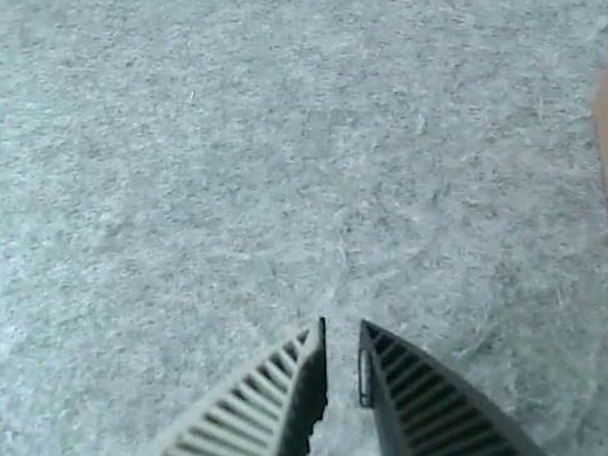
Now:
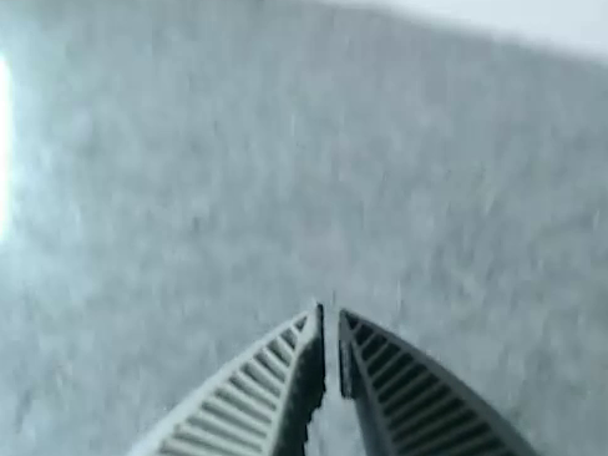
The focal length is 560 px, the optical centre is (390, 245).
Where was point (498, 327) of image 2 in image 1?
[455, 255]
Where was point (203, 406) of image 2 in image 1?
on the gripper
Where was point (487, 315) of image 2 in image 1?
[441, 246]
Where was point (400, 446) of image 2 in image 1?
on the gripper
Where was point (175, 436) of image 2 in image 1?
on the gripper
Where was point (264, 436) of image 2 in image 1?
on the gripper
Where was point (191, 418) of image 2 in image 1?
on the gripper
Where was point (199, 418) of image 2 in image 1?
on the gripper
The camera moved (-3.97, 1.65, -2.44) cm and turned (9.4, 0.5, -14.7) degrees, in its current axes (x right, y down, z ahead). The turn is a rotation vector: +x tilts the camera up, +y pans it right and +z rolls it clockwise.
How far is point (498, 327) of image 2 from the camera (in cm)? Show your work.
Match in image 1: (455, 255)
Lens distortion: small
With the camera's turn undone = (455, 255) rotated by (-9.4, -0.5, 14.7) degrees = (435, 363)
Parallax in x = 435 − 498 = -63 px
Pixels from centre = 435 − 390 = 45 px
Depth = (focal length × move right − pixels from centre × move ahead) ÷ parallax = (560 × (-3.97) − 45 × (-2.44)) ÷ (-63) = (-2223.2 − (-109.8)) ÷ (-63) = -2113.4 ÷ (-63) = 33.5 cm
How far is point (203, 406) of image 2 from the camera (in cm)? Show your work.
Match in image 1: it moves with the camera, so can't triangulate
Depth ≈ 9.8 cm
